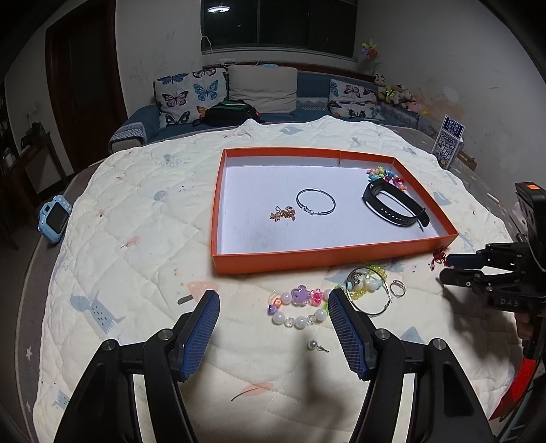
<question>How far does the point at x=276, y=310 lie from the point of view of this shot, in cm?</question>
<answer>16.4 centimetres</answer>
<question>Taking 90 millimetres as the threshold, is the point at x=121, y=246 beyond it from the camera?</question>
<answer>Yes</answer>
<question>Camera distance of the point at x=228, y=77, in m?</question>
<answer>1.361 metres</answer>
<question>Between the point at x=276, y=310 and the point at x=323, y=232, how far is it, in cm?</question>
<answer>10.2 centimetres</answer>
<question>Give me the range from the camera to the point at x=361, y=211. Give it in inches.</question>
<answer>9.9 inches</answer>
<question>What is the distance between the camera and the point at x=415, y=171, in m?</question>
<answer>0.337 metres</answer>
